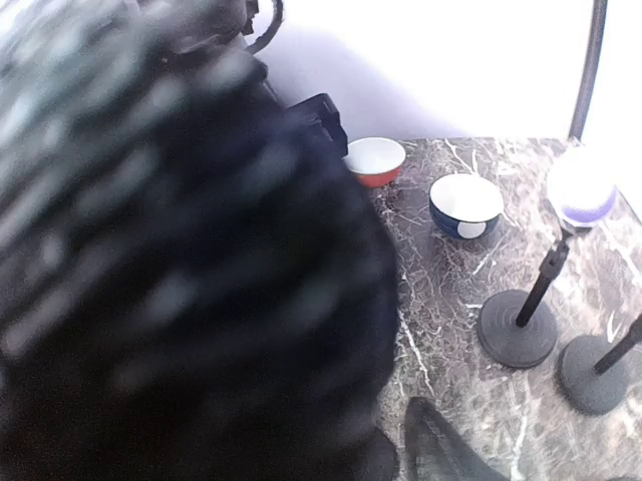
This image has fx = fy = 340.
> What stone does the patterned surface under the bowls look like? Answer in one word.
Marble
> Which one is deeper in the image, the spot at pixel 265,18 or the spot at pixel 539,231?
The farther one is the spot at pixel 265,18.
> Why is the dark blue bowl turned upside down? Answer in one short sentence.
The dark blue bowl isn't upside down; it is sitting upright with its opening facing up.
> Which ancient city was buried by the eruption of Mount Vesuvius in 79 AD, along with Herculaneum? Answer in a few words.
Pompeii
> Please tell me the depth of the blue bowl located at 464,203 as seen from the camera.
49.2 cm.
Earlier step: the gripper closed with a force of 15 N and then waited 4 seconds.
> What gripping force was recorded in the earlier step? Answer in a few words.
15 N
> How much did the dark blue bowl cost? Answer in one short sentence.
I can't tell the bowl's price from the photo.
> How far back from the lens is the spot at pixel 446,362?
Its depth is about 37.5 cm.
